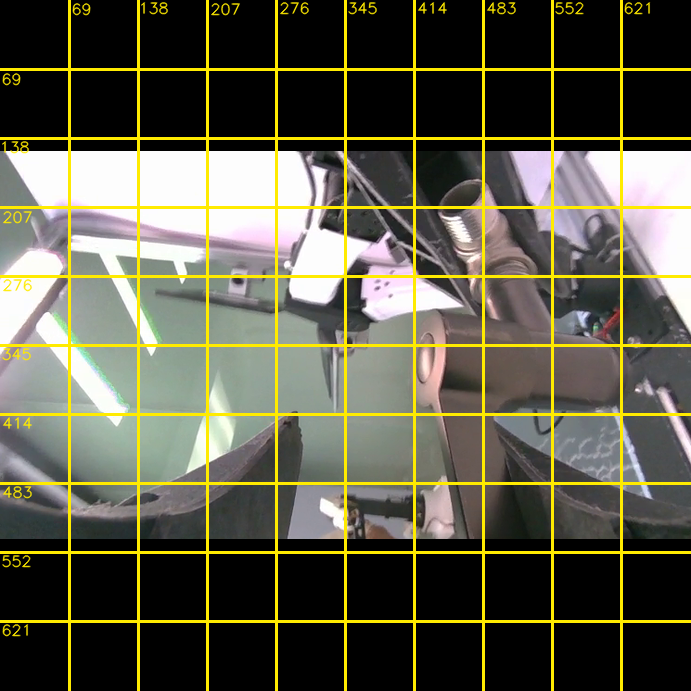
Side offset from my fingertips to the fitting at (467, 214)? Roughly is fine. Right 0.03 m.
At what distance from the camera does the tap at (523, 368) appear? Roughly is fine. 0.11 m.
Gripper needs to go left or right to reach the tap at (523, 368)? Right.
